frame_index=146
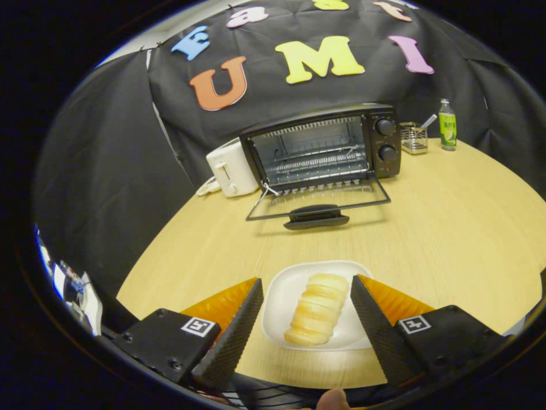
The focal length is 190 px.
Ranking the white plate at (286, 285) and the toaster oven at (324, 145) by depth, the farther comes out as the toaster oven.
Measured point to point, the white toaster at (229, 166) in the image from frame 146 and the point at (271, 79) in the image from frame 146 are 550 millimeters apart.
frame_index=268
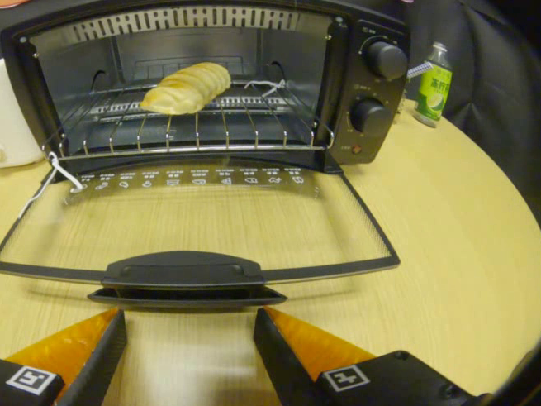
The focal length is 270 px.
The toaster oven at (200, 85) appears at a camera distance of 196 millimeters.
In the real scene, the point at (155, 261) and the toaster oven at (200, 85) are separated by 161 millimeters, point to point.
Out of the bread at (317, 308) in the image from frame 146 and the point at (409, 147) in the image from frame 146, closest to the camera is the bread at (317, 308) in the image from frame 146.
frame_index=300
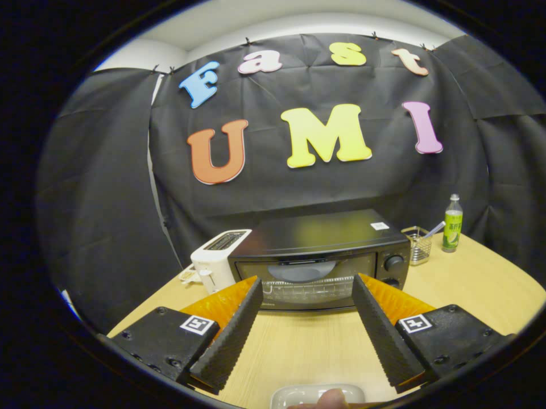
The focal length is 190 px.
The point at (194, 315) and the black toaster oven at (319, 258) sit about 236 millimeters from each other.
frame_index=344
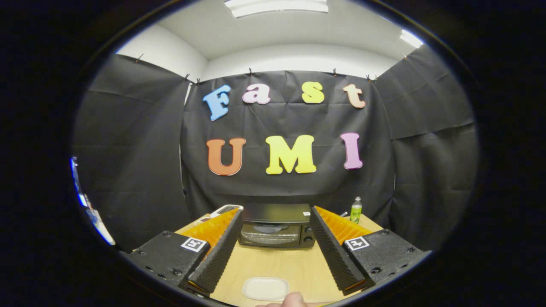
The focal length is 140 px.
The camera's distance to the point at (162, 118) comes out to 813 millimeters.
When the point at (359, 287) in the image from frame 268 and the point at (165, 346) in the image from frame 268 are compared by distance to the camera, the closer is the point at (165, 346) in the image from frame 268.
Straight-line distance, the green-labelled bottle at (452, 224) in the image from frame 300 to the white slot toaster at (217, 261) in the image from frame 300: 639 millimeters.
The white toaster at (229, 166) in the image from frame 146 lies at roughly 476 millimeters from the camera.
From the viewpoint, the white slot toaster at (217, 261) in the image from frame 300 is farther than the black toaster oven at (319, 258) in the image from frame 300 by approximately 108 millimeters.
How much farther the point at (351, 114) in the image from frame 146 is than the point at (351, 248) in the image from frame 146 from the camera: 49 millimeters.
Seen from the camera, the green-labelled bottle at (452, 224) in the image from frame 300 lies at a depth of 343 millimeters.
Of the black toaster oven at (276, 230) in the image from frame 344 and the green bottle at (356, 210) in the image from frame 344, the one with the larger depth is the green bottle.
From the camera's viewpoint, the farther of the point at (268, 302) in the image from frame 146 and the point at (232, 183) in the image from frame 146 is the point at (232, 183) in the image from frame 146.
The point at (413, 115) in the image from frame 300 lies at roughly 577 millimeters from the camera.
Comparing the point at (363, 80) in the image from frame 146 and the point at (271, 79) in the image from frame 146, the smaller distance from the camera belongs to the point at (363, 80) in the image from frame 146.
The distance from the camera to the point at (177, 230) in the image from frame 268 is 190 millimeters.
